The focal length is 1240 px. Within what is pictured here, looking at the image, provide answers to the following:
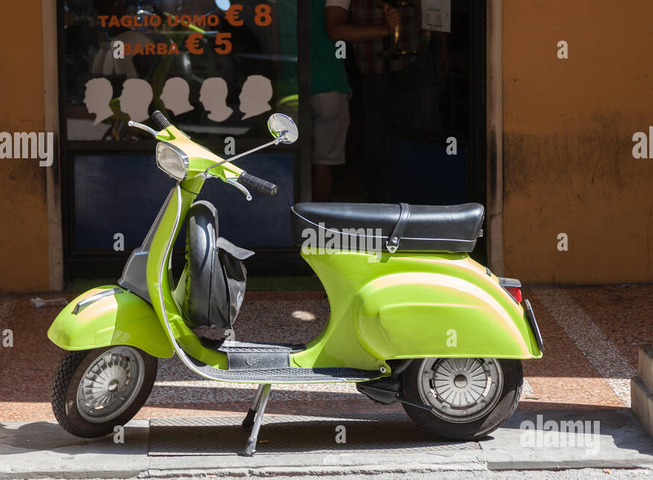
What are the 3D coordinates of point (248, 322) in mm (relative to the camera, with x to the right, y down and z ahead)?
(-512, 541, 8065)

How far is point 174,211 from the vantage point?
557cm

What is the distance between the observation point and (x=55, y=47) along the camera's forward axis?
883cm

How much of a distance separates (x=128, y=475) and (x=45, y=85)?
163 inches

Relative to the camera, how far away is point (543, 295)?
8.78m

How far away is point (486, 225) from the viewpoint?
29.8ft

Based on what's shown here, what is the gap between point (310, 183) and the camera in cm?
929

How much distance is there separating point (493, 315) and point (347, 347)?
2.23ft

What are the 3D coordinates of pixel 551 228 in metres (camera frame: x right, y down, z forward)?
(1.64, -0.08, 8.99)

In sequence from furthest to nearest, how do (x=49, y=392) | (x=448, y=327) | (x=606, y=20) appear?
(x=606, y=20), (x=49, y=392), (x=448, y=327)

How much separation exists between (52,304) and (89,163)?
44.2 inches

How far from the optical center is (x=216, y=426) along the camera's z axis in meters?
6.06

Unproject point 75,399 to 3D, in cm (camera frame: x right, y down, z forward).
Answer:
(-113, 72, 558)

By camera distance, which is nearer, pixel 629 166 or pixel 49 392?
pixel 49 392

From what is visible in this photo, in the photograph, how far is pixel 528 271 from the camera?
9.01 metres

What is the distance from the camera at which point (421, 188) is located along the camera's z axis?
9.84 m

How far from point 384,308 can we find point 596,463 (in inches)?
46.4

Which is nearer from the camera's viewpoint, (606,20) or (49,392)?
(49,392)

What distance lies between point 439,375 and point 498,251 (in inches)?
137

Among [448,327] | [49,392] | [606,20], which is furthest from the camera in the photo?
[606,20]

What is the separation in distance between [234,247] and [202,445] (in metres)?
0.94

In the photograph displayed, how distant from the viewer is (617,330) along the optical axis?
7.85 m

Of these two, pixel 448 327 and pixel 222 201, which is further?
pixel 222 201
